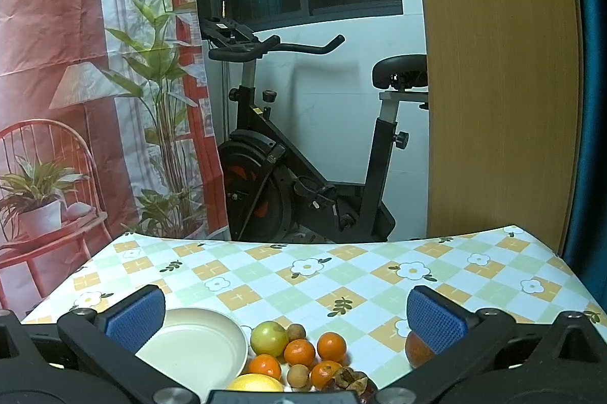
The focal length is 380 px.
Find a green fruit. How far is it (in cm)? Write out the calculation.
Location: (267, 338)
Endpoints: (251, 335), (288, 341)
Apparent size = sqrt((288 - 251)^2 + (341 - 335)^2) = 37 px
Physical size: about 4.5 cm
Distance from the camera = focal length * physical size / apparent size = 380 * 4.5 / 37 = 46.2 cm
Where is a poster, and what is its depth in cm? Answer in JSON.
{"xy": [45, 107], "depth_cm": 91.5}
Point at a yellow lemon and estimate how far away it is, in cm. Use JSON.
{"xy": [248, 381], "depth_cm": 35.2}
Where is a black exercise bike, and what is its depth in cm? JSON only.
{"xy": [276, 192], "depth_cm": 147.0}
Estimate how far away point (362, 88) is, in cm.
142.1
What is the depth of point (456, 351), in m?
0.07
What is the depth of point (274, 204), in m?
1.50
